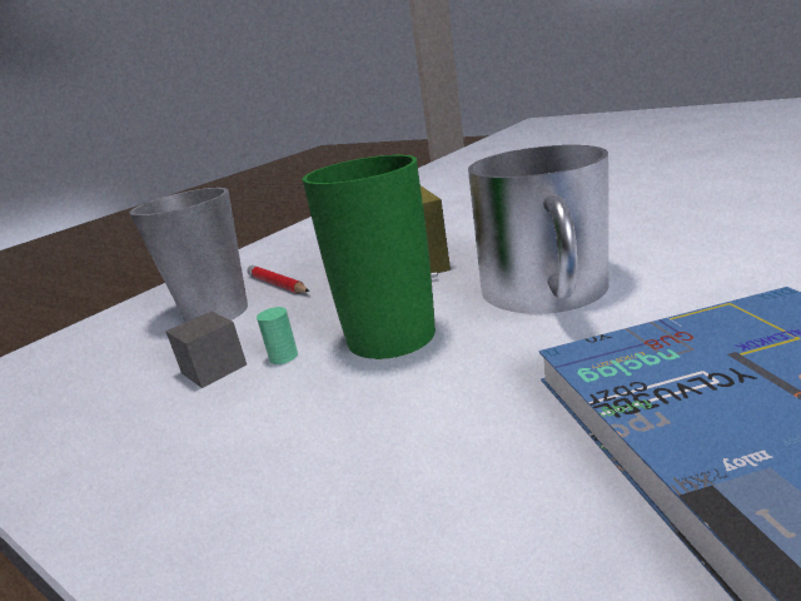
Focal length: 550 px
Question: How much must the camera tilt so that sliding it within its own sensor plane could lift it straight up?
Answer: 24 degrees

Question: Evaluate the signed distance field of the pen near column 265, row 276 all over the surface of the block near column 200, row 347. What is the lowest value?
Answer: 3.4 inches

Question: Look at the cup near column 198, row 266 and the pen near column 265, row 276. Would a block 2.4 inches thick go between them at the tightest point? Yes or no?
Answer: no

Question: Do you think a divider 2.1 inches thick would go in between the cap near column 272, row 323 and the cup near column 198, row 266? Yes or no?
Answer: yes

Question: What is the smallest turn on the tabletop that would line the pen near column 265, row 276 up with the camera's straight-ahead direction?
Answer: 38 degrees

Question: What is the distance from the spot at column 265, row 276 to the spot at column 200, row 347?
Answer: 6.0 inches

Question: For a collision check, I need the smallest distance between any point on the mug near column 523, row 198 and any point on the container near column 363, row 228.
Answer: 1.5 inches

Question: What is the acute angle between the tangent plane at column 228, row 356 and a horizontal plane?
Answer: 90 degrees

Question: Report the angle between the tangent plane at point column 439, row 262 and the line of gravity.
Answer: 0 degrees

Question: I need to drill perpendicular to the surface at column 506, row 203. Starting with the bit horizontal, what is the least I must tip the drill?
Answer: 0 degrees

